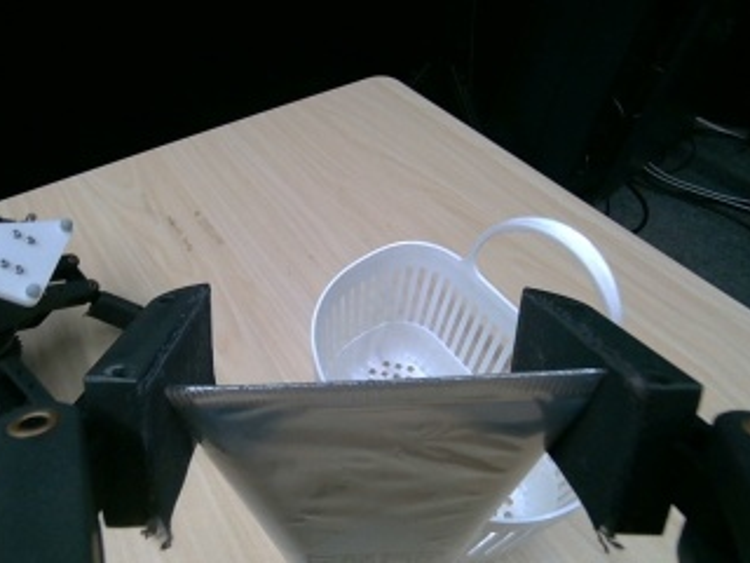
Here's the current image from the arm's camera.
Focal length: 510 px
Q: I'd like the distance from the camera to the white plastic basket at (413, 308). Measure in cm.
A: roughly 33.6 cm
